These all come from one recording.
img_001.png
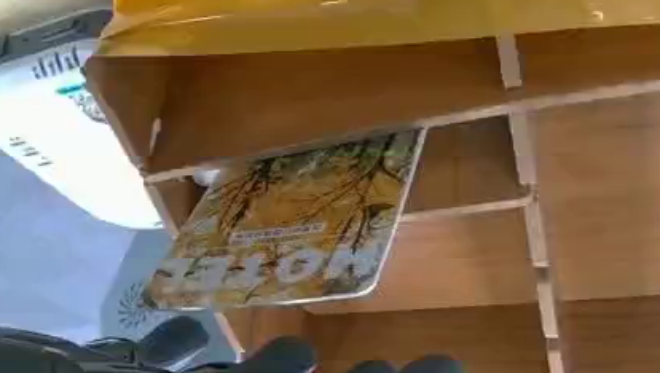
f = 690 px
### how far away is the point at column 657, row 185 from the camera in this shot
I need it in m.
0.198 m.

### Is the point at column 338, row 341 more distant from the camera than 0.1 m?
Yes.

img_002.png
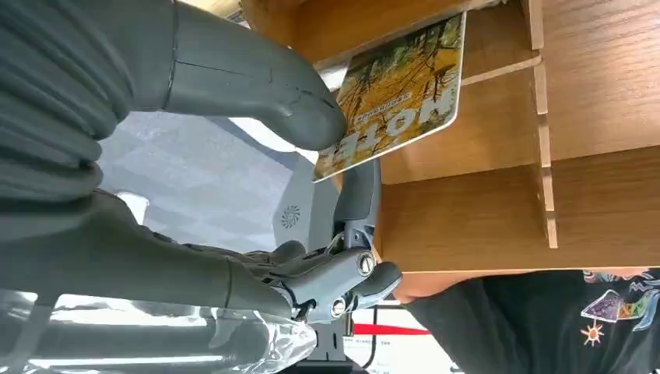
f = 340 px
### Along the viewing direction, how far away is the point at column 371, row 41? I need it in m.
0.124 m.

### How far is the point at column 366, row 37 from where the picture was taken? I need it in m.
0.125 m.

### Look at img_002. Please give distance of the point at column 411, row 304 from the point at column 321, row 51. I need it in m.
0.555 m.

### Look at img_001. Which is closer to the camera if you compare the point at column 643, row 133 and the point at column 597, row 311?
The point at column 643, row 133.

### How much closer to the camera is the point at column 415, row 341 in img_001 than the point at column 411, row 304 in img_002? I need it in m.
0.354 m.

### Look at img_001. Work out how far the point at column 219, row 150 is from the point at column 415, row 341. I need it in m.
0.119 m.

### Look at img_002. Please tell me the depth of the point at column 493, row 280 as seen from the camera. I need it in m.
0.566 m.

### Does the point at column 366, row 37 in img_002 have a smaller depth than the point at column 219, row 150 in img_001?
Yes.

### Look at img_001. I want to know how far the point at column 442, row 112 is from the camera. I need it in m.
0.145 m.

